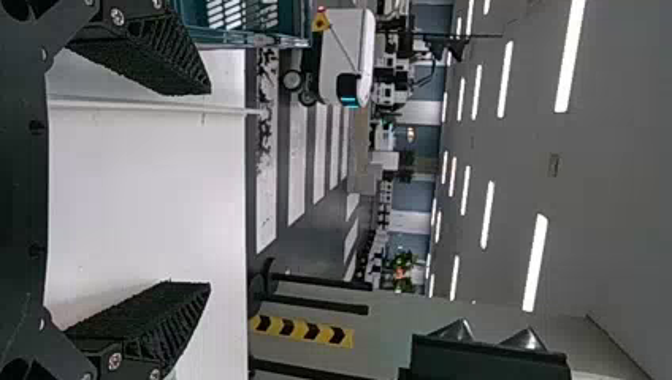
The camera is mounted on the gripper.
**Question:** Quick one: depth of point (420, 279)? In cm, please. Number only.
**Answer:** 1245.2

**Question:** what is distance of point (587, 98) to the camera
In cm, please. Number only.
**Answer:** 317.7

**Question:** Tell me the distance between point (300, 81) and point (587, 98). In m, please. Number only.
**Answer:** 2.660

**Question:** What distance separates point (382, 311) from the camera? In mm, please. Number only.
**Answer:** 2841

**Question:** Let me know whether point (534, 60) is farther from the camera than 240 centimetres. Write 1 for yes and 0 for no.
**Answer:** 1

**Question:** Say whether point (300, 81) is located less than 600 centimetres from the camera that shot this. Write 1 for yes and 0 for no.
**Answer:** 1

